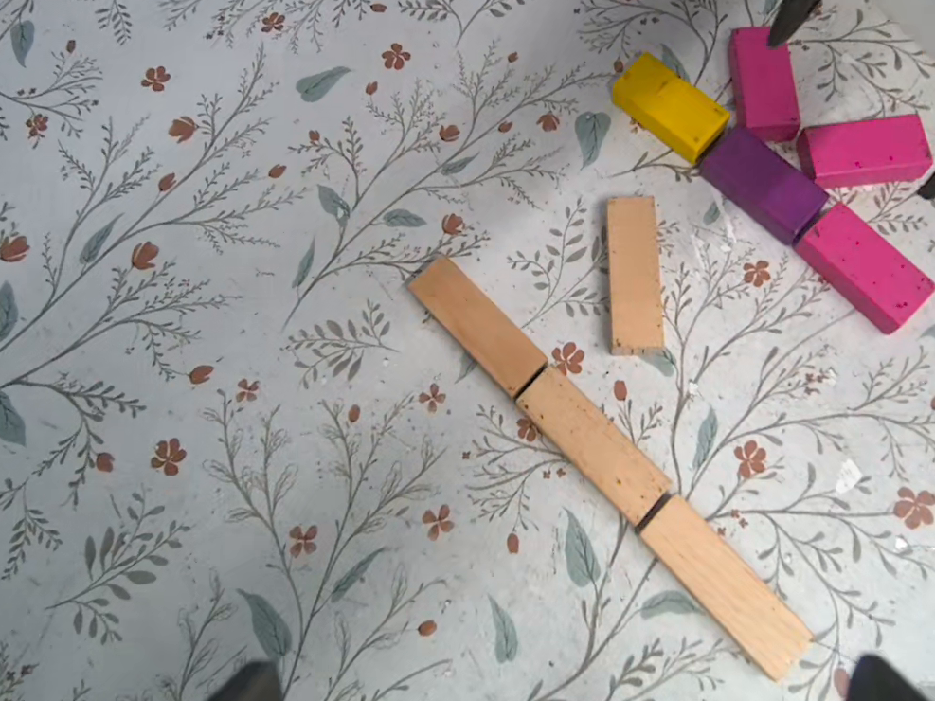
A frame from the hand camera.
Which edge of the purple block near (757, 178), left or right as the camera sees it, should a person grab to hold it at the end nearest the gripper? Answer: Left.
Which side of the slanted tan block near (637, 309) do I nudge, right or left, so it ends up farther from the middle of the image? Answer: Left.
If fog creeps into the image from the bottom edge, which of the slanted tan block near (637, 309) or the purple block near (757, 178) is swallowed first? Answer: The slanted tan block.
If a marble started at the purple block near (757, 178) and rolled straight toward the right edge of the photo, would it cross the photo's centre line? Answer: No.
